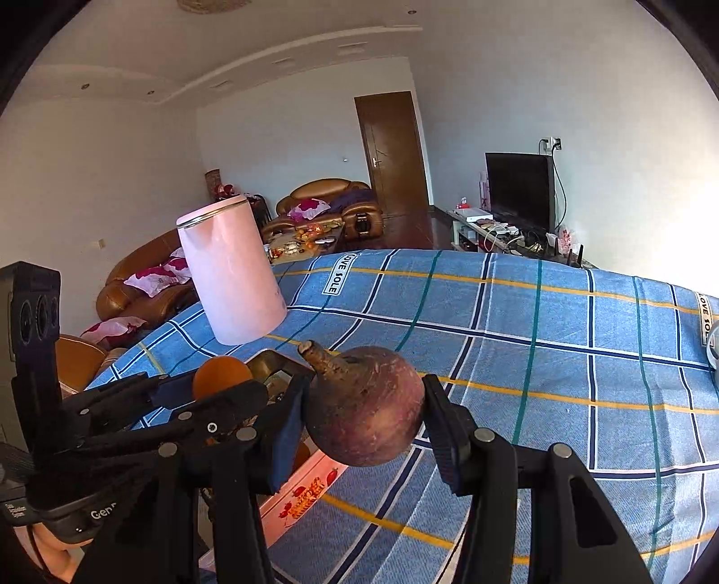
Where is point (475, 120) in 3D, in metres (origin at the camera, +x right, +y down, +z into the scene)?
(1.025, -1.723, 1.927)

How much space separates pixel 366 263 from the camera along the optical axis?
17.54 inches

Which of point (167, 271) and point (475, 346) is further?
point (167, 271)

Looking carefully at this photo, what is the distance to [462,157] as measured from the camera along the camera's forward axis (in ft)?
8.269

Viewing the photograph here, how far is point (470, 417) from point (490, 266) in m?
0.315

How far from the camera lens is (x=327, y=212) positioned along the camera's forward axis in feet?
11.112

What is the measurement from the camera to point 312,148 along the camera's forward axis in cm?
364.1

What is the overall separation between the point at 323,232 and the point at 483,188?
1.418m

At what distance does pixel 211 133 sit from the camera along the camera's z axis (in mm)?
3314

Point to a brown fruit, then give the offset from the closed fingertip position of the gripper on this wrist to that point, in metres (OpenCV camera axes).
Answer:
(365,405), offset (0.000, -0.005, -0.043)

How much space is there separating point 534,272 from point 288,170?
4269mm

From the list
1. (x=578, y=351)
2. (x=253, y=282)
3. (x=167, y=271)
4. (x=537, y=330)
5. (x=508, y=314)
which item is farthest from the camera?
(x=167, y=271)

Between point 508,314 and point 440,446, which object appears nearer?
point 440,446

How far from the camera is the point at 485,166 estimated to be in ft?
6.878

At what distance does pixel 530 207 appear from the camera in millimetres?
1351

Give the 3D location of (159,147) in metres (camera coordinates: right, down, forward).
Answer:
(-2.774, -2.217, 2.504)

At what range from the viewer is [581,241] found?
1119mm

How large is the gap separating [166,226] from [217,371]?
3765 mm
